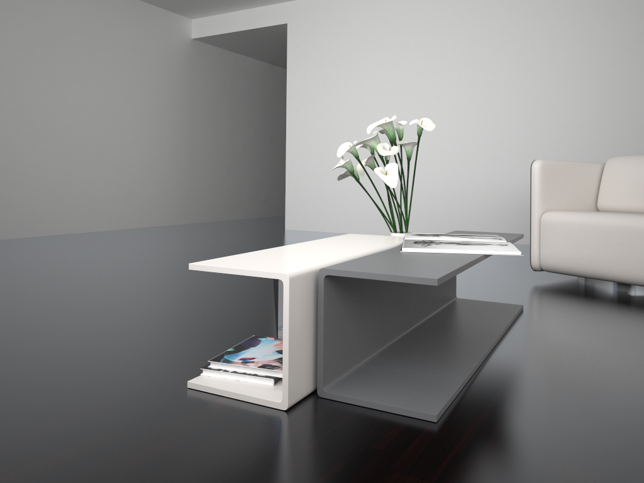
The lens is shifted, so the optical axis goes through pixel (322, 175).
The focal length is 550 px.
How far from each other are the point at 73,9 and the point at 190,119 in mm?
1852

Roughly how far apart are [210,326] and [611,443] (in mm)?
1325

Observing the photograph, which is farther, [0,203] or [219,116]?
[219,116]

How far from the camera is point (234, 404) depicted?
130 cm

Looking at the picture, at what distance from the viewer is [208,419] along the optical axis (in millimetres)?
1218

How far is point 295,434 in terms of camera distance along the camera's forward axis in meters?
1.15

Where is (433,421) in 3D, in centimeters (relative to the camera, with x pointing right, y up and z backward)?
(24, -54, -122)

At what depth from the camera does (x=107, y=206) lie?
18.8 ft

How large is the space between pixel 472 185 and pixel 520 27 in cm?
145

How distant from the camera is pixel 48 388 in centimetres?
139

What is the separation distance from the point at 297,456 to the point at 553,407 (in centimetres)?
64

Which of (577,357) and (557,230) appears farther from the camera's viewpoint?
(557,230)

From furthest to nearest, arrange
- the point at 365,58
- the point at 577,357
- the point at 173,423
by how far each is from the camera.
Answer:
the point at 365,58, the point at 577,357, the point at 173,423

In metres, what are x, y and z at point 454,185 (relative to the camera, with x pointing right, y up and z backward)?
(1.22, -0.10, -5.12)

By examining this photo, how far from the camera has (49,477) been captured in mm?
976

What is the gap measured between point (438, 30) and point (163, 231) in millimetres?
3368

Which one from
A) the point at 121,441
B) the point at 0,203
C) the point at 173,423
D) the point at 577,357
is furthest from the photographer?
the point at 0,203

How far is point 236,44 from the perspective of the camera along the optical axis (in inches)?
278

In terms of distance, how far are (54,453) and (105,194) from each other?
4.95 metres

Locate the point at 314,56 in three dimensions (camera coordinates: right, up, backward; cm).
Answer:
(-8, 126, -590)

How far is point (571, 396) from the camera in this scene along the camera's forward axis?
1372mm

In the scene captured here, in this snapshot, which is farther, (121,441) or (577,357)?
(577,357)

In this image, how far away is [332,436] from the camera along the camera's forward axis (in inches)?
45.0
